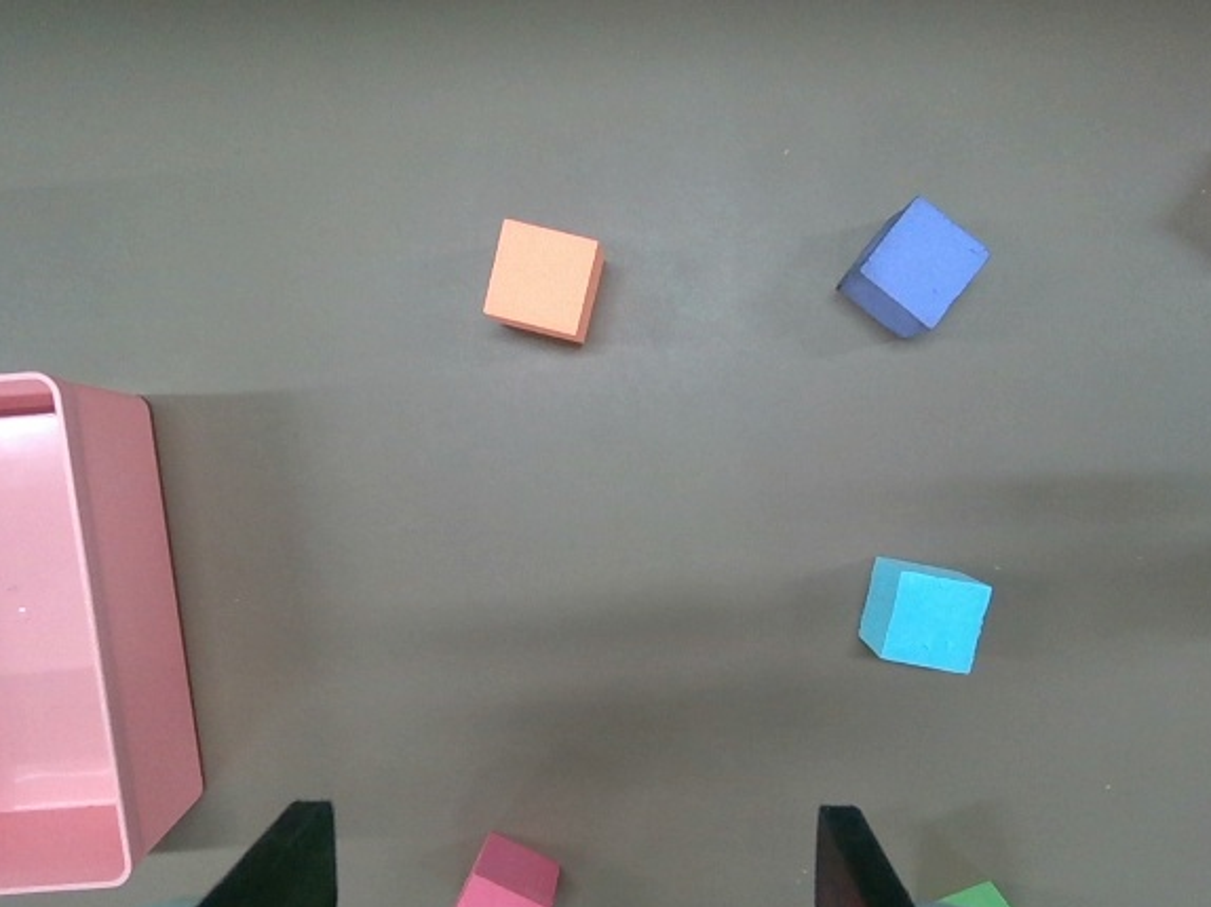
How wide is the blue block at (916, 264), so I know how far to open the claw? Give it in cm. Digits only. 6.1
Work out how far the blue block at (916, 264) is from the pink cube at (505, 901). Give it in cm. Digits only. 48.8
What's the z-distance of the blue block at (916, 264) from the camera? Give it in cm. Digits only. 49.7
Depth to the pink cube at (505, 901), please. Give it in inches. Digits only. 21.4
